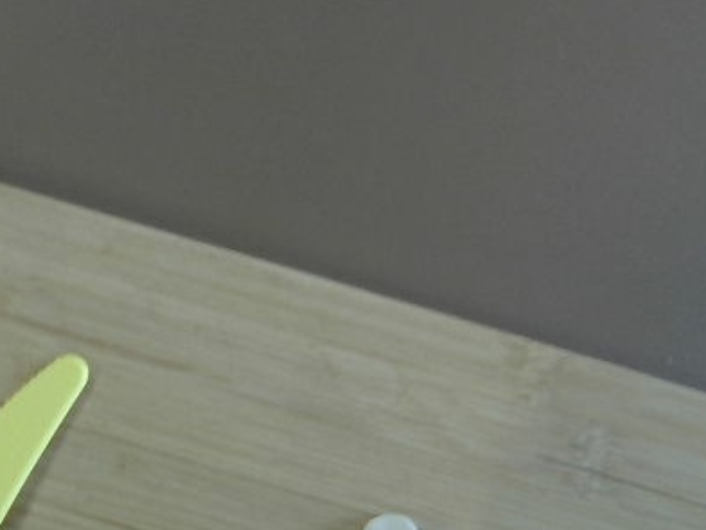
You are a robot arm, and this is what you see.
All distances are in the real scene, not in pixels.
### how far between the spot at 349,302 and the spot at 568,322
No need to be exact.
~3 inches

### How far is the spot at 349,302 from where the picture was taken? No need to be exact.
~10 inches

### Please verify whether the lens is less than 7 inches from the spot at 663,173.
no

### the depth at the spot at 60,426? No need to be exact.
~9 inches

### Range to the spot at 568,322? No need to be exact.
~11 inches

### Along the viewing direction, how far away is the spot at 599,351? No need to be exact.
~11 inches

